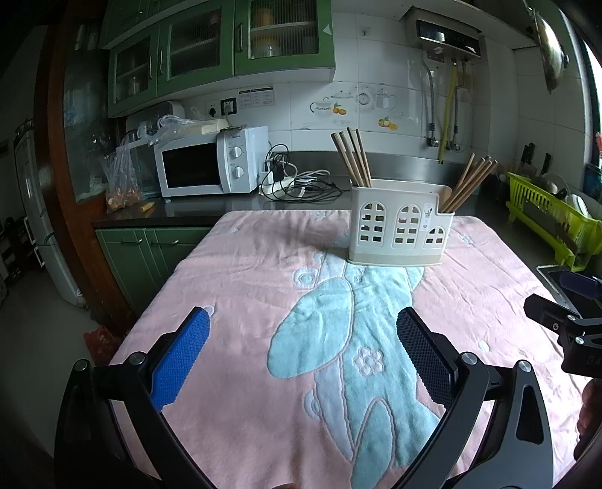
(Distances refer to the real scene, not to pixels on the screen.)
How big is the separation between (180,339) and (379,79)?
121.3 cm

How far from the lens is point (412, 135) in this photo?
3.239 ft

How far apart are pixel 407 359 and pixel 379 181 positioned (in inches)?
11.81

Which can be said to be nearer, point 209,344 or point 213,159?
point 209,344

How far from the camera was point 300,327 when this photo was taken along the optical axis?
29.0cm

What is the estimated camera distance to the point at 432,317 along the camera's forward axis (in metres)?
0.287

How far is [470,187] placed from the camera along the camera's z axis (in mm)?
295

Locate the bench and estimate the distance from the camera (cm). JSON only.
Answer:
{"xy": [263, 233], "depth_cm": 52.7}

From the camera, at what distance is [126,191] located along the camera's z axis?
2.709 feet

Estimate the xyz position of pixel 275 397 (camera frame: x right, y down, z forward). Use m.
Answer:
(-0.029, 0.162, 0.203)

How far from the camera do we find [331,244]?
18.84 inches

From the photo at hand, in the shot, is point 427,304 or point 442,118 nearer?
point 427,304

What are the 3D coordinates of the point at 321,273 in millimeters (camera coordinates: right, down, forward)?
(31, 52, 395)

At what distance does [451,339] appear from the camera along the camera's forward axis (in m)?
0.248

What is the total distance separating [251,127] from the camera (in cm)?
79.1

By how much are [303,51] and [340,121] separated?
41.0cm

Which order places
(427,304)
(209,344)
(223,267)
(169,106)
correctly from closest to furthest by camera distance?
(209,344), (427,304), (223,267), (169,106)

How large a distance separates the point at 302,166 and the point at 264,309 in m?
0.917
